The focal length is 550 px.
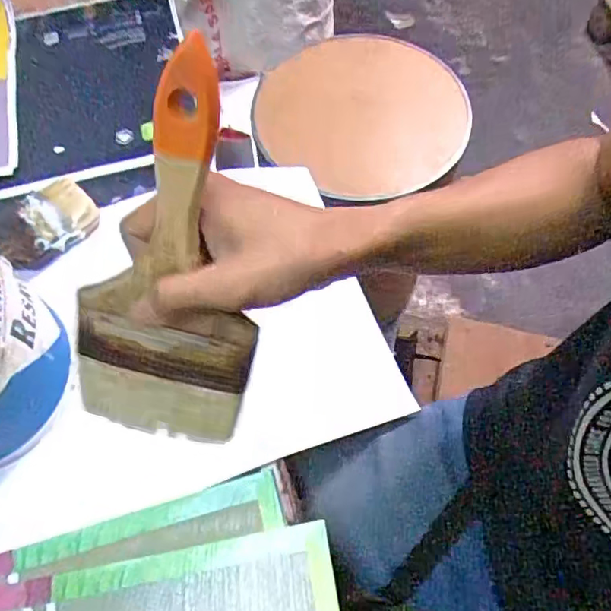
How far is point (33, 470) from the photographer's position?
46.6 centimetres

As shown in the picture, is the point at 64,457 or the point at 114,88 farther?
the point at 114,88

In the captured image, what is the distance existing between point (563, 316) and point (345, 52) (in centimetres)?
57.5

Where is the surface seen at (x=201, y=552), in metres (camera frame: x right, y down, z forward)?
(-0.064, 0.151, 0.334)

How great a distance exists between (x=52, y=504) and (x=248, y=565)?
22.9 cm

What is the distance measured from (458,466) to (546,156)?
0.284 meters

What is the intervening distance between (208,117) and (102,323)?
4.87 inches

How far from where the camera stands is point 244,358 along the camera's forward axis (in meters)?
0.291

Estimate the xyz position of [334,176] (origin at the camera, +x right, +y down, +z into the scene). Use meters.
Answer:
(0.070, -0.308, 1.311)

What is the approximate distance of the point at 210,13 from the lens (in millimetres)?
1082

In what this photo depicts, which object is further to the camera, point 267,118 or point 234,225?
point 267,118

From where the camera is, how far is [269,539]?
33.6 cm

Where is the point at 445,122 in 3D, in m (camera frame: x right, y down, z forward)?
(0.294, -0.383, 1.149)

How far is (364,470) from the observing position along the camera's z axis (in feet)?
1.690

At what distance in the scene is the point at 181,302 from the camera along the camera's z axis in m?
0.258

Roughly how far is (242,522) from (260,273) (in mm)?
172

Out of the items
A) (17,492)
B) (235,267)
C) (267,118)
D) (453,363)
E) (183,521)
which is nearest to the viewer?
(235,267)

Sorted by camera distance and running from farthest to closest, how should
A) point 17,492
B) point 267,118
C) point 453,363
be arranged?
point 267,118 → point 453,363 → point 17,492

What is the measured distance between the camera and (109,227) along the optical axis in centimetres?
55.9

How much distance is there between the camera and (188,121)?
0.231 meters

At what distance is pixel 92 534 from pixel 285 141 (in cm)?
101.1

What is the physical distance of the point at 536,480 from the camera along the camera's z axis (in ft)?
1.553

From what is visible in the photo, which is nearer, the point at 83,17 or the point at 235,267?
the point at 235,267
